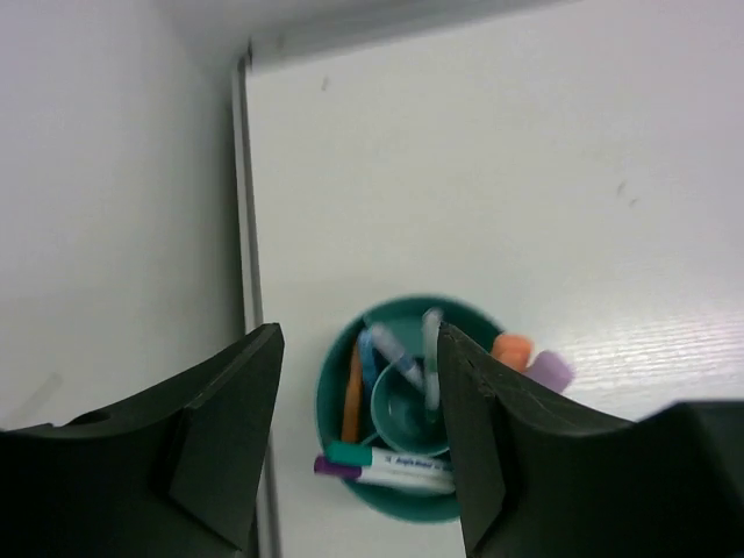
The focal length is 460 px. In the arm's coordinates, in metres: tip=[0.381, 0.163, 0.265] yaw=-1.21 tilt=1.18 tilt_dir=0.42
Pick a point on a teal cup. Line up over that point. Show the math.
Teal cup: at (391, 421)
Going straight down, the gripper lands at: (401, 378)
Gap right in the image ≈ -0.007 m
Gap up in the image ≈ -0.027 m
Image right, in the arm's axes = (cos(yaw), sin(yaw)) = (cos(-1.21), sin(-1.21)) = (0.353, -0.936)
Image up, in the arm's axes = (-sin(yaw), cos(yaw)) = (0.936, 0.353)
Move = gap right × image right + gap up × image up = -0.007 × (0.353, -0.936) + (-0.027) × (0.936, 0.353) = (-0.028, -0.003) m
Goal = tip + move = (0.381, 0.163) + (-0.028, -0.003) = (0.353, 0.160) m
Distance to move = √((-0.028)² + (-0.003)²) = 0.028 m
Lined up before moving (within 0.02 m)? 0.028 ≥ 0.02, so no
